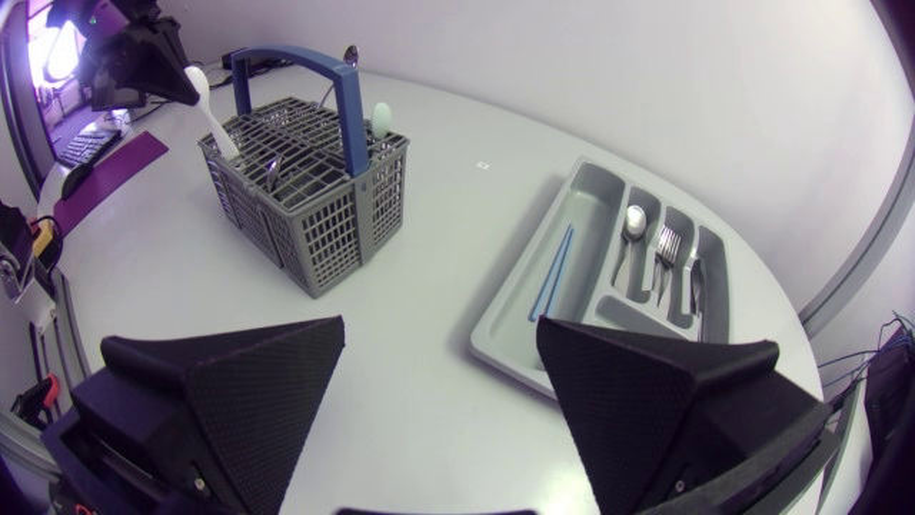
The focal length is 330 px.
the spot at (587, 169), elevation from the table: 0.05 meters
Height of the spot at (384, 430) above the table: 0.00 meters
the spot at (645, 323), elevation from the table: 0.04 meters
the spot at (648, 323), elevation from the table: 0.04 meters
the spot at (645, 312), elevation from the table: 0.05 meters
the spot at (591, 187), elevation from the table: 0.02 meters
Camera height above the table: 0.27 meters
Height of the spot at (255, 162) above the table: 0.12 meters
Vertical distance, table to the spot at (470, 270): 0.00 meters
